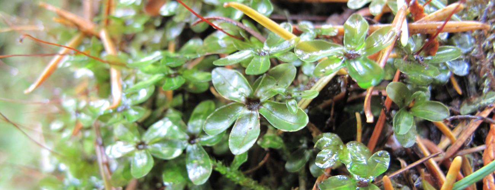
Range to the orange pine needle near (112, 70)? Tell me briefly.
Answer: The orange pine needle near (112, 70) appears at a camera distance of 5.7 cm.
